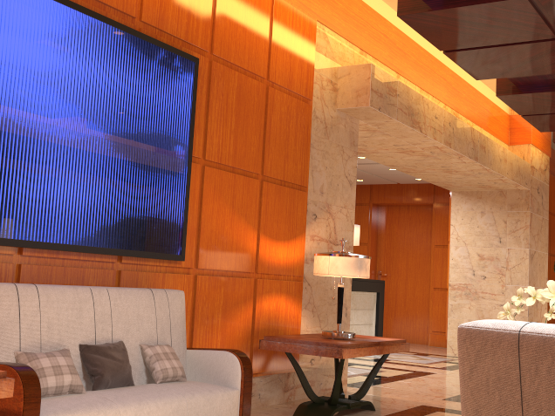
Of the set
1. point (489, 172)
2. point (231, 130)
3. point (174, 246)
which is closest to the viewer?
point (174, 246)

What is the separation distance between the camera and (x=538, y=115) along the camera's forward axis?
31.9 feet

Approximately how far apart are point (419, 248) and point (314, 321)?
8.41 metres

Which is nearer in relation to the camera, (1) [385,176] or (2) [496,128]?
(2) [496,128]

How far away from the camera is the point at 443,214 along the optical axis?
14.7m

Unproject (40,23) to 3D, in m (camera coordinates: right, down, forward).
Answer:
(-1.33, -1.03, 4.27)

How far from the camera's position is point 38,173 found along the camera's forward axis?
426 centimetres

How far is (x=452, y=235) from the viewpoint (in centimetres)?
1316

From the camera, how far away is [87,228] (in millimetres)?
4584

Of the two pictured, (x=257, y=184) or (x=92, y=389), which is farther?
(x=257, y=184)

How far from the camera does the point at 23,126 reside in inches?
164

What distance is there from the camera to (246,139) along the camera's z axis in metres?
6.13

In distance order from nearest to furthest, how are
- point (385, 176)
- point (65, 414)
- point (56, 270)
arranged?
point (65, 414)
point (56, 270)
point (385, 176)

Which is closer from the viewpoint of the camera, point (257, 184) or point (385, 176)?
point (257, 184)

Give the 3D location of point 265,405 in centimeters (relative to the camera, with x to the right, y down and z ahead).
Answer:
(-10, 163, 646)

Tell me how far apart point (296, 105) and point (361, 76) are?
989mm

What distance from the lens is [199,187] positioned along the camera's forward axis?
5.60 m

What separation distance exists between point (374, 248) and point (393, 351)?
923 centimetres

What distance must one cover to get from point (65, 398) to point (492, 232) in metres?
10.1

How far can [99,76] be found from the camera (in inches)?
183

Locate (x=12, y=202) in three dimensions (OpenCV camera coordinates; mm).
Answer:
(-1421, -28, 4113)

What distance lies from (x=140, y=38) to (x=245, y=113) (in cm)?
136

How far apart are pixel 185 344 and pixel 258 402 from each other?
161cm
